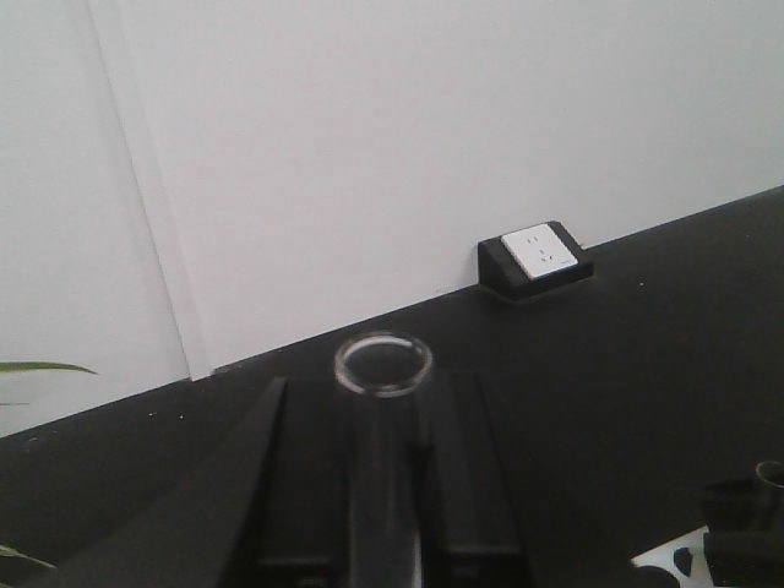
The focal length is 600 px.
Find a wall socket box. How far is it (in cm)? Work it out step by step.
Pixel: (534, 260)
Endpoints: (479, 277), (578, 245)
Size in the image = √((578 - 479)² + (277 - 245)²) = 104 px
Real size ≈ 15.9 cm
Distance = focal length · real size / size in the image = 600 · 15.9 / 104 = 91.7 cm
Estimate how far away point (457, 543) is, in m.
0.075
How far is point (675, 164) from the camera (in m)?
1.065
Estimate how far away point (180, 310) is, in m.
0.750
